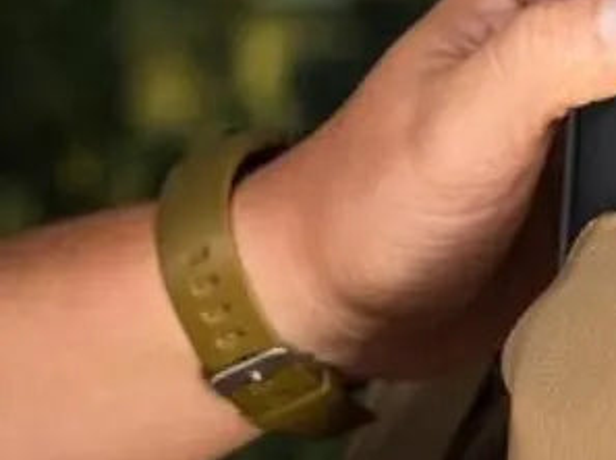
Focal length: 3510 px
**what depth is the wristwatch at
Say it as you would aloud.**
Ninety-six centimetres.

